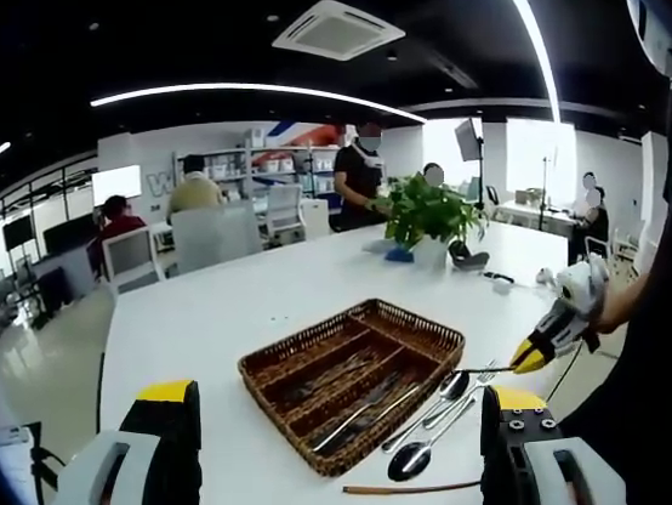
depth reading for point (377,68) (m): 3.19
distance point (377,68) to point (294,171) (m): 2.62
measured depth of point (527,141) (m): 3.62
larger camera distance point (336,126) or point (294,171): point (336,126)
point (336,126) to point (319,215) dist (m): 3.62
